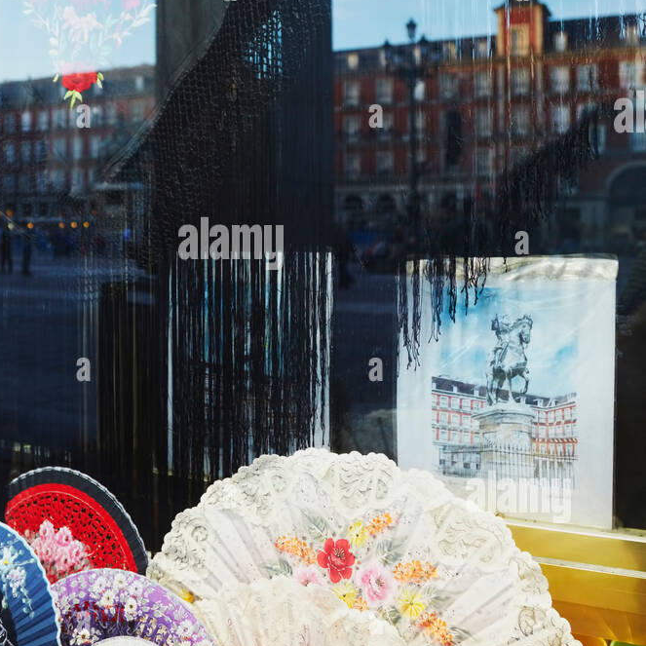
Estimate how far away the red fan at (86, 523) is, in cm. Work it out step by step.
Endpoints: (8, 524), (135, 524)
True size ≈ 26.0 cm
Size in the image = 135 − 8 = 127 px
Focal length ≈ 960 px
Distance = focal length × true size / size in the image = 960 × 26.0 / 127 = 196.5 cm
